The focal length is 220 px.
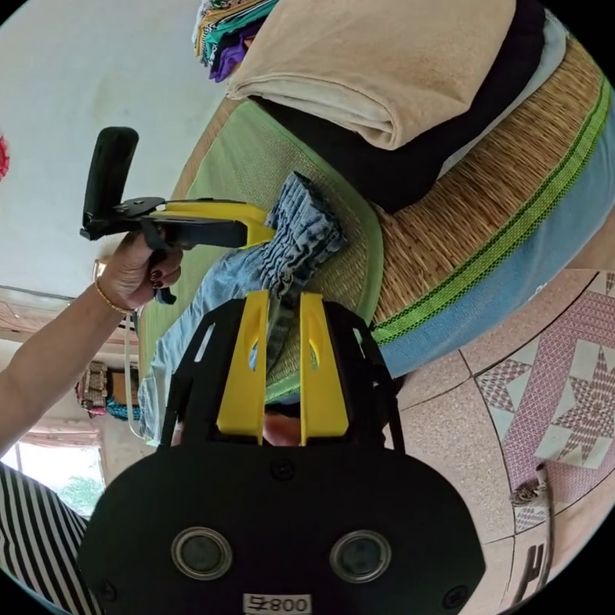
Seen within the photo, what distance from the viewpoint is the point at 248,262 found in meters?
0.257

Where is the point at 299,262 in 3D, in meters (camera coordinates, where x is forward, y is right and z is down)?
(0.191, -0.007, -0.039)

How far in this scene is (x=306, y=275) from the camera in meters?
0.202

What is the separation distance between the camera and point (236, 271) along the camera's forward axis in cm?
27.8

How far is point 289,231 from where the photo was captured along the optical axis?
0.195 metres

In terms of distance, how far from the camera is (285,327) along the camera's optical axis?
22.4 cm

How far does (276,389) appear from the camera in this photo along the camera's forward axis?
22.3cm

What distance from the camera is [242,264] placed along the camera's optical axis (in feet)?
0.880

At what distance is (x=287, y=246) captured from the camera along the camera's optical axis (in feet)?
0.642

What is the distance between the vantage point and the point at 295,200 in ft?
0.622
